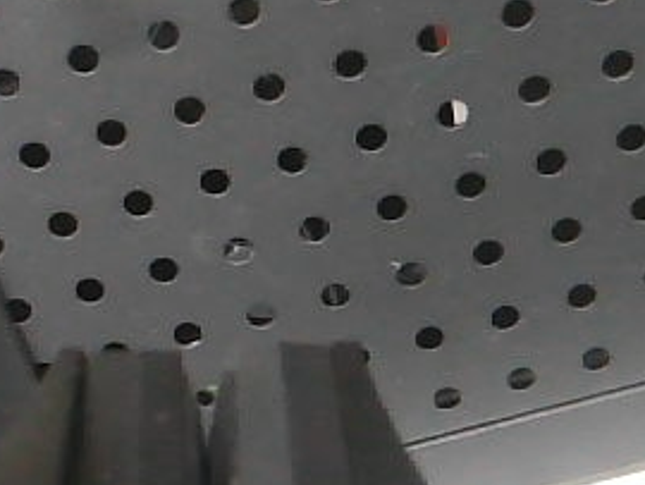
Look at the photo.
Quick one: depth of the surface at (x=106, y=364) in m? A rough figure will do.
0.11 metres
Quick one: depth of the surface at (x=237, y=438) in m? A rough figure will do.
0.10 metres
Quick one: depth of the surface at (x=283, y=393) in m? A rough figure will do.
0.10 metres
